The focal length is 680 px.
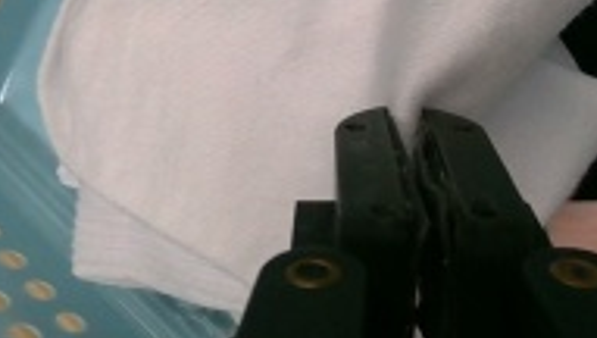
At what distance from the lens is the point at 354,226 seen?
0.257 ft

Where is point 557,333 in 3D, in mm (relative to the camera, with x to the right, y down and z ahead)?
(24, 15, 61)

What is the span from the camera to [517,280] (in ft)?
0.24

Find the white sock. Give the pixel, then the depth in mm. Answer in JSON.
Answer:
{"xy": [307, 61], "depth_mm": 133}

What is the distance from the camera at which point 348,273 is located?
0.07 m

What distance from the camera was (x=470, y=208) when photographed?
3.07 inches

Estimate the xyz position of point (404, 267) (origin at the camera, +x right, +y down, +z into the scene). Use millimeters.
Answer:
(13, 11, 79)

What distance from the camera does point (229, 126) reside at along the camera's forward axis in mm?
148

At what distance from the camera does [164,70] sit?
163mm

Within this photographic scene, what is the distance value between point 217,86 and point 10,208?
118 millimetres

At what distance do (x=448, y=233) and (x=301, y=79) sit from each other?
0.06 meters

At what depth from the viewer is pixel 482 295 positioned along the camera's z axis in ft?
0.25

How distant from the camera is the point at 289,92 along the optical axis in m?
0.14
